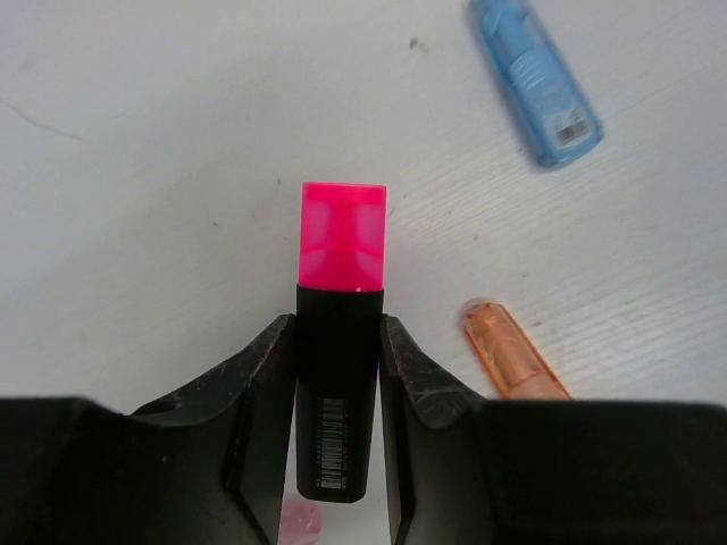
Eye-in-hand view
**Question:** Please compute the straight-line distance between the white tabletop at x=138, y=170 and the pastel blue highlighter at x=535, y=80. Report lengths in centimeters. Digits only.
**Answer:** 18.9

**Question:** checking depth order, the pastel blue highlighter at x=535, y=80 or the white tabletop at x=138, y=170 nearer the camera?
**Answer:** pastel blue highlighter

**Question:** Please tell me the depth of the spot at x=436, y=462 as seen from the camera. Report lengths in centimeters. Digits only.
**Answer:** 5.0

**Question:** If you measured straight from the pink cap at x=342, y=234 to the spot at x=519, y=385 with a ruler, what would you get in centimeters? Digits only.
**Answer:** 11.4

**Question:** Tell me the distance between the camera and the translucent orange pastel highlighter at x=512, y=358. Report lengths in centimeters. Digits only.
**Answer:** 19.1

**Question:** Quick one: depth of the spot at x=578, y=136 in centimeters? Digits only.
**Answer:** 18.3

